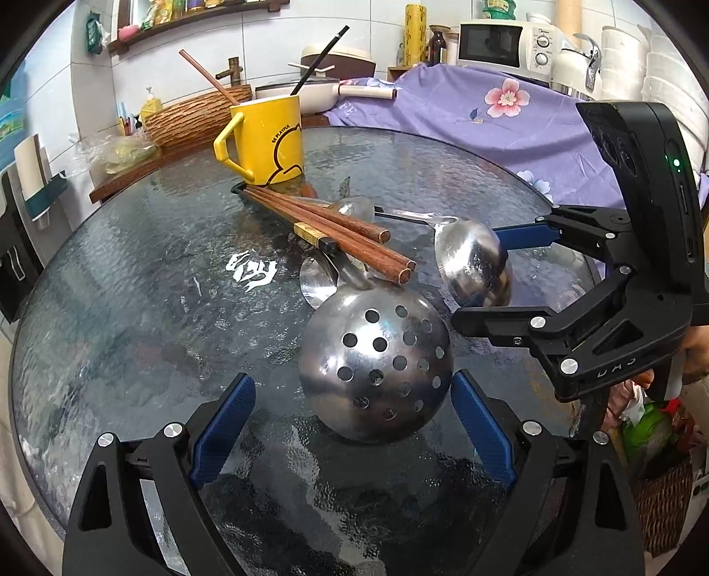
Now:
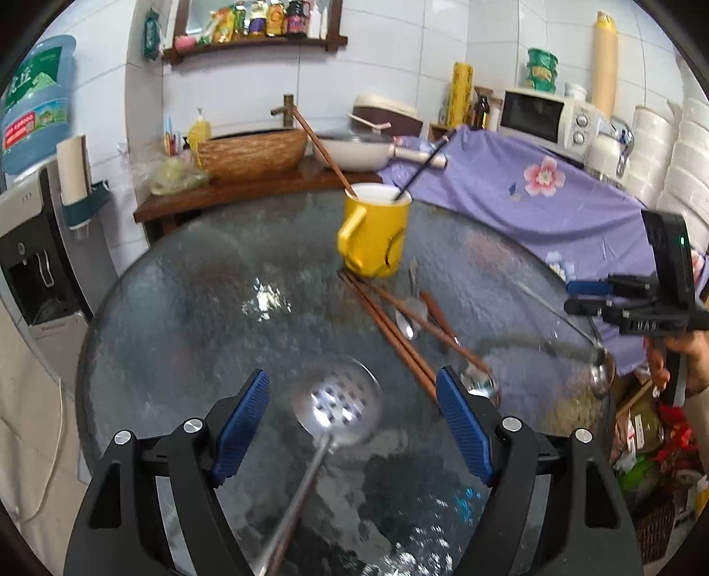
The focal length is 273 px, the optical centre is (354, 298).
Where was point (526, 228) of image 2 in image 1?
[488, 147]
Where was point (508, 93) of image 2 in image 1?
[463, 26]
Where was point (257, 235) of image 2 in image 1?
[177, 178]
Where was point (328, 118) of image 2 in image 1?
[280, 74]
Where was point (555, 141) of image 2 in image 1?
[517, 65]
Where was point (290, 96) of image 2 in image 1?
[235, 59]
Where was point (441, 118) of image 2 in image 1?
[398, 60]
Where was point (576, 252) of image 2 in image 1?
[549, 169]
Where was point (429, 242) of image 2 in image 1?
[352, 152]
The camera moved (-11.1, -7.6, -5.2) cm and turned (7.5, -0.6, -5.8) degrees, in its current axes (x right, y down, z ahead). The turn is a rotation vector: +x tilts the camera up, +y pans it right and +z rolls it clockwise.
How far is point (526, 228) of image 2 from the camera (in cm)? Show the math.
Same point in image 1: (488, 147)
Lens distortion: too large to triangulate
Depth: about 66.6 cm
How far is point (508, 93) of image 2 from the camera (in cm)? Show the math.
Same point in image 1: (463, 26)
Lens distortion: too large to triangulate
Depth: about 77.0 cm
